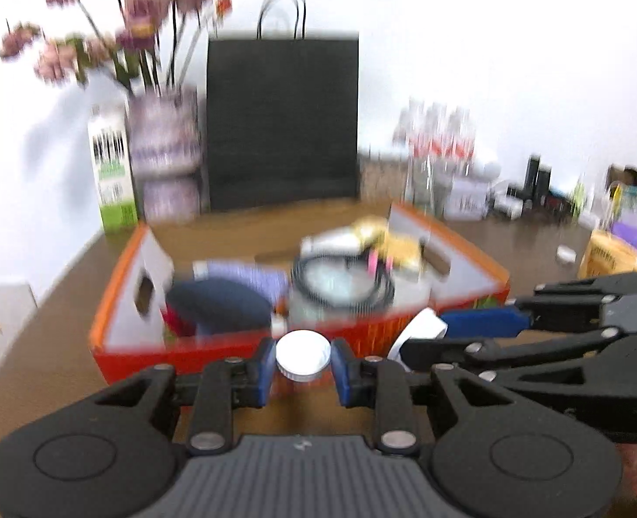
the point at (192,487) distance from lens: 42 mm
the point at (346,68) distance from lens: 471 mm
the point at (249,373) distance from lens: 99 mm
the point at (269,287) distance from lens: 332 mm
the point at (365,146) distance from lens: 556 mm
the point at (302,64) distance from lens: 465 mm
